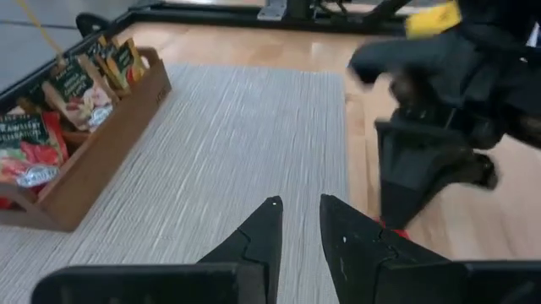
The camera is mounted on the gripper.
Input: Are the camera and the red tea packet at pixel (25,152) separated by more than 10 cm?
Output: Yep
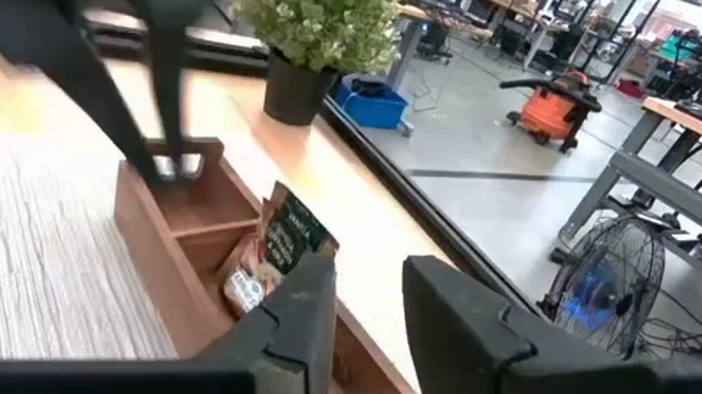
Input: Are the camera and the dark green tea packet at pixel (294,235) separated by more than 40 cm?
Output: Nope
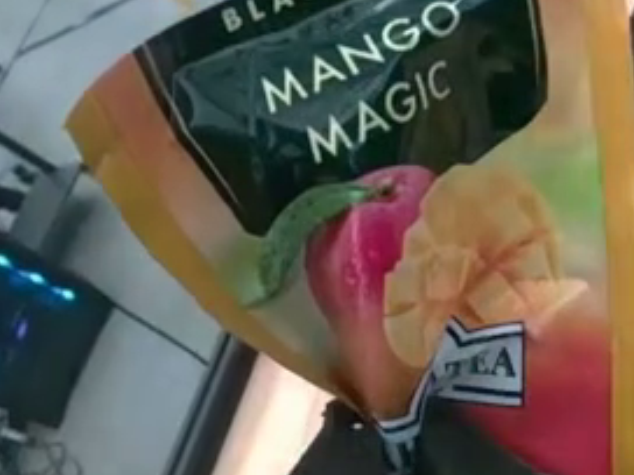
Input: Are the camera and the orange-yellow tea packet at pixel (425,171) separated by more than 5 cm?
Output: Yep
